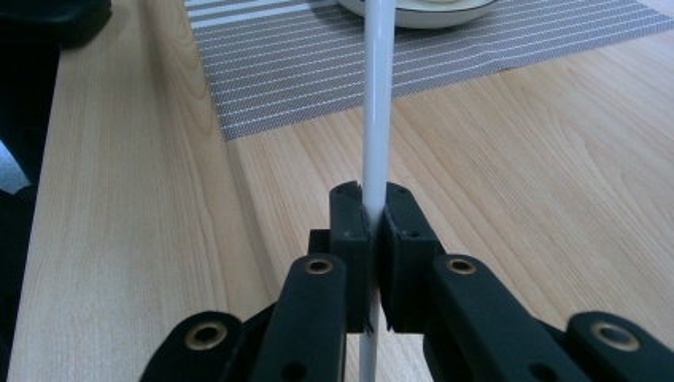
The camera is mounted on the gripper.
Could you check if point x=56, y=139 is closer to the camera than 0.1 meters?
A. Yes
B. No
B. No
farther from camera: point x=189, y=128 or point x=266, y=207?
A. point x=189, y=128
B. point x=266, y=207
A. point x=189, y=128
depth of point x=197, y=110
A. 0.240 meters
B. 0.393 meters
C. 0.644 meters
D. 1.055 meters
A. 0.240 meters
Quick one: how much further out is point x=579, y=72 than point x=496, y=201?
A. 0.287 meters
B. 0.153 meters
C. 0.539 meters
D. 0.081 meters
D. 0.081 meters
